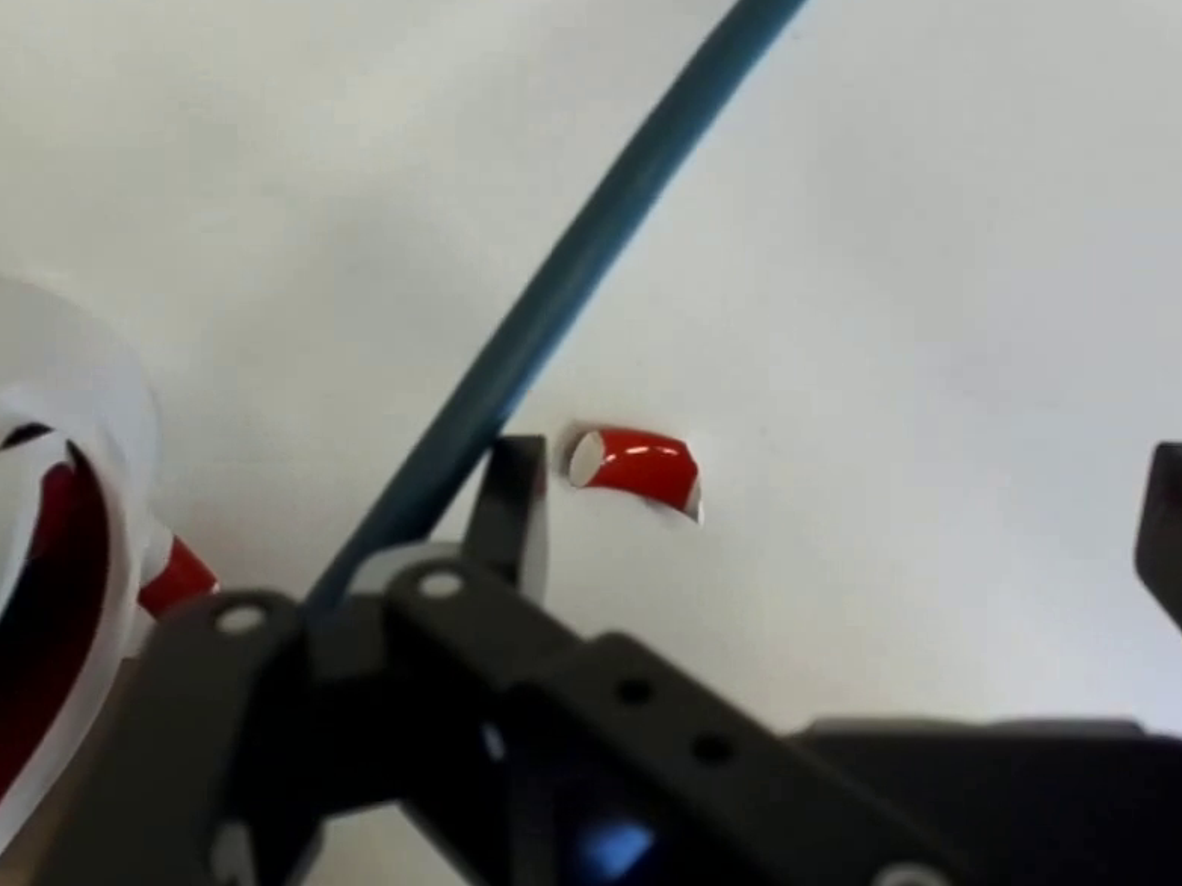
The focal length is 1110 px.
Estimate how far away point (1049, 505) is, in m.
0.321
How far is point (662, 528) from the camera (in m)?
0.295
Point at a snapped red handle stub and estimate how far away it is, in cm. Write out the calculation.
Position in the image: (634, 461)
Endpoints: (575, 448), (699, 483)
Size in the image = √((699 - 575)² + (483 - 448)²) = 129 px
True size ≈ 3.4 cm
Distance from the camera = focal length × true size / size in the image = 1110 × 3.4 / 129 = 29.3 cm
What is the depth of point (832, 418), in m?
0.290
